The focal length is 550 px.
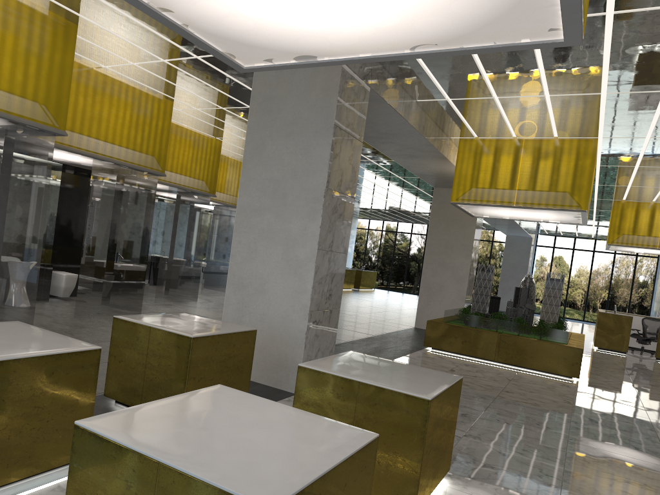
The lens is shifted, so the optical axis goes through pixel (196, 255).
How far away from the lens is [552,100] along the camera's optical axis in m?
10.8

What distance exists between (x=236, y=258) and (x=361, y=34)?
215 inches

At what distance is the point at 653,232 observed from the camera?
20878mm

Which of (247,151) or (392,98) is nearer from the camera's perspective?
(247,151)

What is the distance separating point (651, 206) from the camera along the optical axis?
2097 centimetres

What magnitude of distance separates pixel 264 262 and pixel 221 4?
216 inches

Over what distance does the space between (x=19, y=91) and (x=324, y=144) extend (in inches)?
204

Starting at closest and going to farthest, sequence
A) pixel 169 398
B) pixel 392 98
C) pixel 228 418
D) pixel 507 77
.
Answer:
1. pixel 228 418
2. pixel 169 398
3. pixel 507 77
4. pixel 392 98

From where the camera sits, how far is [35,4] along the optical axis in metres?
9.38

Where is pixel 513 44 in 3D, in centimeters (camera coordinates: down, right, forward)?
(-168, 252, 437)

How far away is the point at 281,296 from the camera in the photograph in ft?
29.9

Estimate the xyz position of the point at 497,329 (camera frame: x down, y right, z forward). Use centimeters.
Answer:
(199, 811, 1481)

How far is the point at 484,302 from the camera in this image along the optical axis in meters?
16.7

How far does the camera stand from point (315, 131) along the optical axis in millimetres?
8917

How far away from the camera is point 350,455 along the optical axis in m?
3.20

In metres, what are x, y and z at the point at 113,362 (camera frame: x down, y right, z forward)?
(1.37, -1.07, 7.07)

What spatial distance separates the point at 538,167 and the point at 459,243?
264 inches

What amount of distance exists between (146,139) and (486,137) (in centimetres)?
895

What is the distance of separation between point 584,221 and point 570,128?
372cm

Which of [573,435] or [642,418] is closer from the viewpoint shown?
[573,435]

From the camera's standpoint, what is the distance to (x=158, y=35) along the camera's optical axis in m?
10.1

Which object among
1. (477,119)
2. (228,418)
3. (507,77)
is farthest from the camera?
(477,119)

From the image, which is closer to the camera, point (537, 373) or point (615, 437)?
point (615, 437)
